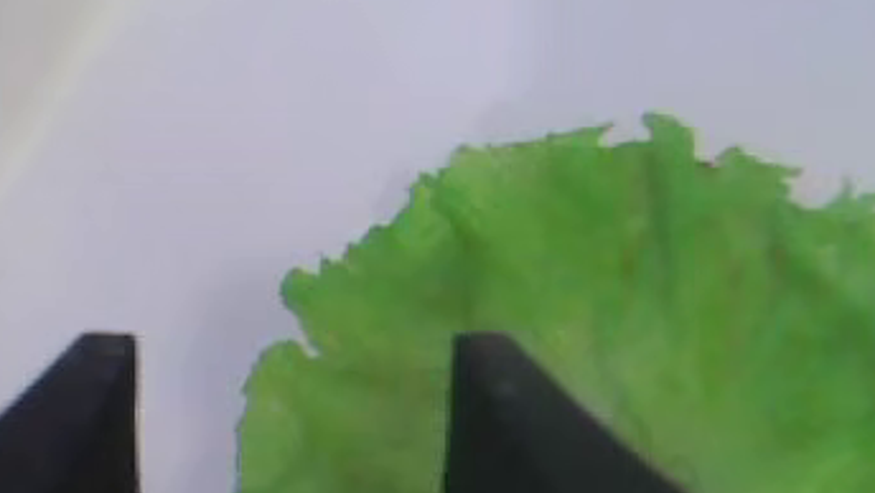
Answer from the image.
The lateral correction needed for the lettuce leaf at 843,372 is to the right.
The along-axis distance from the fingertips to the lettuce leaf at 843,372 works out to 0.035 m.
